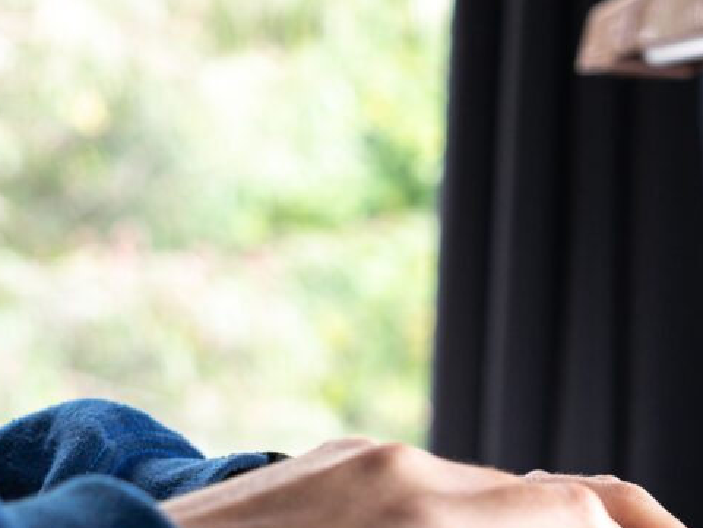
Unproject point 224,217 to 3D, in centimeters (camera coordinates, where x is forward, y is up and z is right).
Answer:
(413, 12, -31)

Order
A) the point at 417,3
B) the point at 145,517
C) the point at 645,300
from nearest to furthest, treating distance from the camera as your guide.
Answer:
the point at 145,517
the point at 645,300
the point at 417,3

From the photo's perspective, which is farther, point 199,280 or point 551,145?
point 199,280

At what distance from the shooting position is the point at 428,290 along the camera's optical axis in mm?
4120

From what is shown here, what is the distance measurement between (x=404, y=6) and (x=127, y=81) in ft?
2.25

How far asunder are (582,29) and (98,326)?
213cm

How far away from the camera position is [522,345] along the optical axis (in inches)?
84.8

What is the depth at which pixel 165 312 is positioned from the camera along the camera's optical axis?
410 cm

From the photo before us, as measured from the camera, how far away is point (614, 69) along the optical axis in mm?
1353

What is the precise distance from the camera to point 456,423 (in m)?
2.18

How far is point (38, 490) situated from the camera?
2.51 ft

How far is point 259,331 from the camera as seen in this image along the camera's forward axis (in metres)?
4.12

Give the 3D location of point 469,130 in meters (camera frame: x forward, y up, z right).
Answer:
(2.22, 0.18, 0.16)

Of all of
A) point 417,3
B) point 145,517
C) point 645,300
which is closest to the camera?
point 145,517

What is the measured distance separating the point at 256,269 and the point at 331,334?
246 mm

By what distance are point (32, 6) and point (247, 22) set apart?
50cm

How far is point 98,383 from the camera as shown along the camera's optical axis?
161 inches

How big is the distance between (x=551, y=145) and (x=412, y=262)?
198 cm

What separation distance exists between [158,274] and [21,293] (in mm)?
327

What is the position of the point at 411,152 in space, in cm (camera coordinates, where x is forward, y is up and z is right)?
(419, 28, 15)

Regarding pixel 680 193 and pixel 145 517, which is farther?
pixel 680 193

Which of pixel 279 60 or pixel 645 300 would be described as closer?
pixel 645 300

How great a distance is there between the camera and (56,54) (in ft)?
13.0
